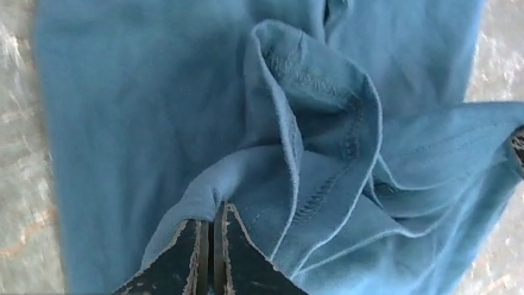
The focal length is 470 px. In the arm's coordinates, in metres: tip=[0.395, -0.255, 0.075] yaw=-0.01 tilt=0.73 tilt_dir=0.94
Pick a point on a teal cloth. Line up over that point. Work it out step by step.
Teal cloth: pixel (239, 14)
Where the gripper would land: (153, 166)
Gap right in the picture ≈ 0.036 m
Gap up in the picture ≈ 0.060 m
Picture right, in the arm's axes = (cos(yaw), sin(yaw)) = (cos(-0.01), sin(-0.01)) = (1.000, -0.010)
Picture up, in the arm's axes = (-sin(yaw), cos(yaw)) = (0.010, 1.000)
Move = gap right × picture right + gap up × picture up = 0.036 × (1.000, -0.010) + 0.060 × (0.010, 1.000) = (0.037, 0.060) m
Goal = tip + move = (0.395, -0.255) + (0.037, 0.060) = (0.432, -0.195) m
Distance to move = √(0.037² + 0.060²) = 0.070 m
Lined up to begin with (within 0.02 m)? 0.070 ≥ 0.02, so no
